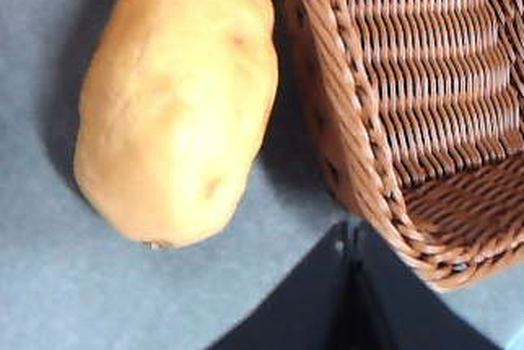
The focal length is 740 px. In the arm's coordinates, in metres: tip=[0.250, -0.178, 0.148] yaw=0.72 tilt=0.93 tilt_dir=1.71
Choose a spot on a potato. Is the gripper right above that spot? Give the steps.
Potato: pixel (178, 105)
Going straight down, the gripper lands at: (94, 312)
Gap right in the image ~ -0.001 m
Gap up in the image ~ 0.054 m
Image right, in the arm's axes = (cos(yaw), sin(yaw)) = (cos(0.72), sin(0.72)) = (0.752, 0.659)
Image up, in the arm's axes = (-sin(yaw), cos(yaw)) = (-0.659, 0.752)
Move = gap right * image right + gap up * image up = -0.001 * (0.752, 0.659) + 0.054 * (-0.659, 0.752) = (-0.036, 0.040) m
New position = tip + move = (0.250, -0.178) + (-0.036, 0.040) = (0.214, -0.138) m
Length of the move = sqrt((-0.036)**2 + 0.040**2) = 0.054 m
Lined up (within 0.02 m)? 0.054 >= 0.02, so no
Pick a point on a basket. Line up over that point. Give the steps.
Basket: pixel (461, 245)
Going straight down, the gripper lands at: (94, 312)
Gap right in the image ~ 0.107 m
Gap up in the image ~ 0.023 m
Image right, in the arm's axes = (cos(yaw), sin(yaw)) = (cos(0.72), sin(0.72)) = (0.752, 0.659)
Image up, in the arm's axes = (-sin(yaw), cos(yaw)) = (-0.659, 0.752)
Move = gap right * image right + gap up * image up = 0.107 * (0.752, 0.659) + 0.023 * (-0.659, 0.752) = (0.065, 0.088) m
New position = tip + move = (0.250, -0.178) + (0.065, 0.088) = (0.315, -0.090) m
Length of the move = sqrt(0.065**2 + 0.088**2) = 0.109 m
Lined up before the move (within 0.02 m)? 0.109 >= 0.02, so no
